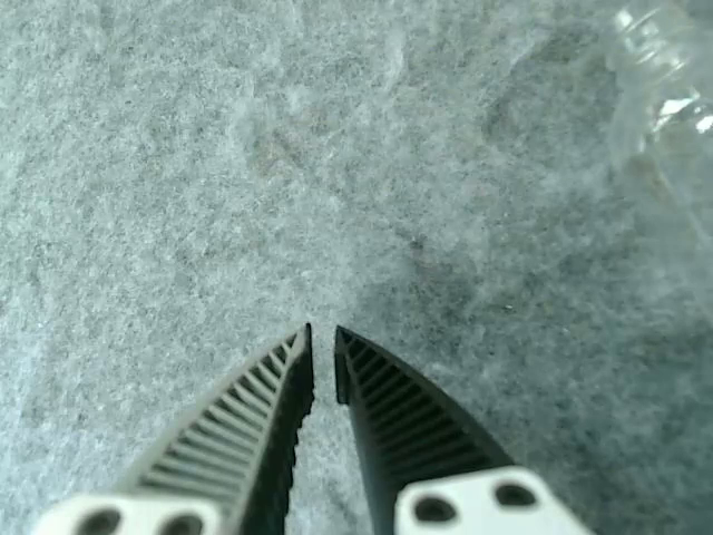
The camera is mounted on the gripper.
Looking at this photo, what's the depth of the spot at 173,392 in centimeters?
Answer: 15.2 cm
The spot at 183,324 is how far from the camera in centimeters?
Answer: 15.4 cm
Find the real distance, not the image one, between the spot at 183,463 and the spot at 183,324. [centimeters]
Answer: 7.6 cm
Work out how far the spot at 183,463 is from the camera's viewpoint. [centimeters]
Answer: 8.3 cm
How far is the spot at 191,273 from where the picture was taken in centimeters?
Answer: 15.6 cm
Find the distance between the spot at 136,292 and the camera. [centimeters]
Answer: 16.1 cm
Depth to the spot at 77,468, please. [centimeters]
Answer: 15.8 cm
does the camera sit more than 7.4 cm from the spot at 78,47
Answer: Yes
